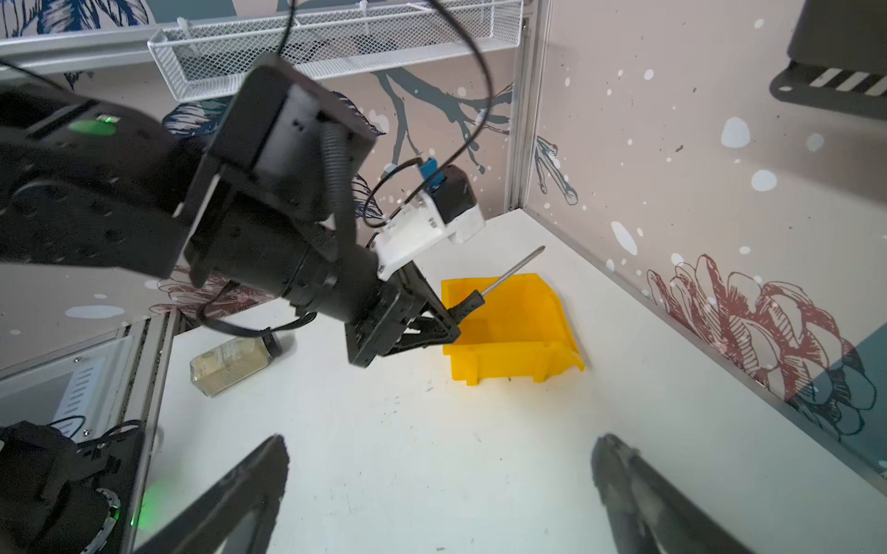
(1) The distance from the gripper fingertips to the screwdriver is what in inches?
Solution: 7.9 inches
